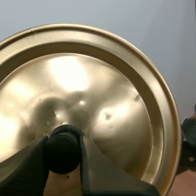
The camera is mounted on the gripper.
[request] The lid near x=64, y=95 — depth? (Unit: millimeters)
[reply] It's about 145 mm away.
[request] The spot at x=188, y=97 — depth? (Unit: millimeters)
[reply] It's about 770 mm away.
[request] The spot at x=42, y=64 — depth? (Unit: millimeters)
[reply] It's about 142 mm away.
